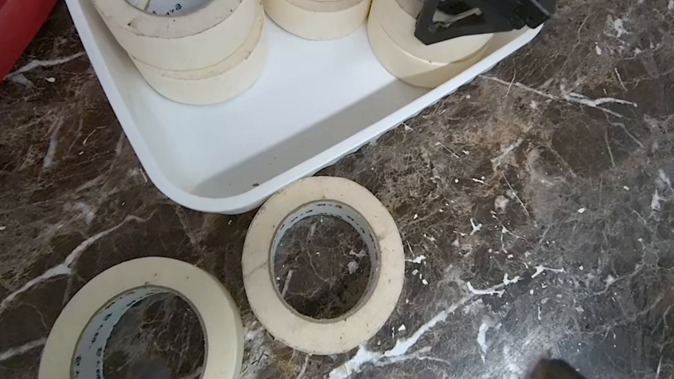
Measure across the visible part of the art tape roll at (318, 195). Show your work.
Physical span ≈ 11.4 cm
Edges: (242, 265), (404, 265)
Apparent span = 404 − 242 = 162 px
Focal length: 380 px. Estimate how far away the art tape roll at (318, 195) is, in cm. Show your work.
Distance = focal length × physical span ÷ apparent span = 380 × 11.4 ÷ 162 = 26.7 cm
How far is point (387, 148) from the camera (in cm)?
34.4
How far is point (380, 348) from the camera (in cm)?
28.9
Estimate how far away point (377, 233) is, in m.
0.280
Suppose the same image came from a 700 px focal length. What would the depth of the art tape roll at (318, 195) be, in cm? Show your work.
Distance = focal length × physical span ÷ apparent span = 700 × 11.4 ÷ 162 = 49.3 cm
